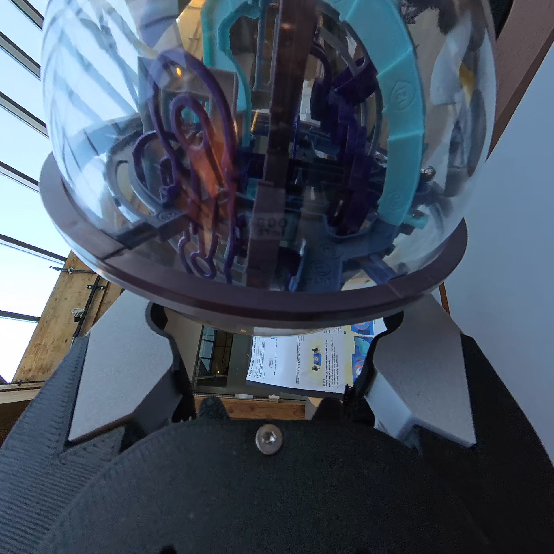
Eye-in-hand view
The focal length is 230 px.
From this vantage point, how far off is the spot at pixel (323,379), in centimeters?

About 58.9 centimeters.

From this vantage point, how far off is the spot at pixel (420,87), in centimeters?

About 6.7 centimeters.

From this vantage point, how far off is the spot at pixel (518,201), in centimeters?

About 43.6 centimeters.

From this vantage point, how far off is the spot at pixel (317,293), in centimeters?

About 7.0 centimeters.

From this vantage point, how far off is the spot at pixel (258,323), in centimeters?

About 6.7 centimeters.

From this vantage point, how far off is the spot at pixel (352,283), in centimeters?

About 7.6 centimeters.

